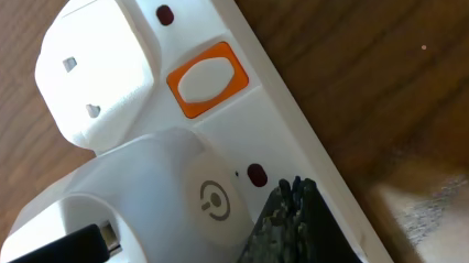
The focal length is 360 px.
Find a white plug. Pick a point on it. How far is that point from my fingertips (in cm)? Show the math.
Where the fingertips would meet: at (279, 219), depth ≈ 9.5 cm
White plug: at (93, 67), depth ≈ 11.2 cm
Forward = object depth - fingertip depth = 11.2 - 9.5 = 1.7 cm
Right of the fingertips ≈ -5.9 cm
Down from the fingertips ≈ -4.1 cm
Total distance = sqrt(forward^2 + right^2 + down^2) = sqrt(1.7^2 + (-5.9)^2 + (-4.1)^2) = 7.4 cm
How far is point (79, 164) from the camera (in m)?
0.16
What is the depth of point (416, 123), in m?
0.11
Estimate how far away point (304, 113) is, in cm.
12.0
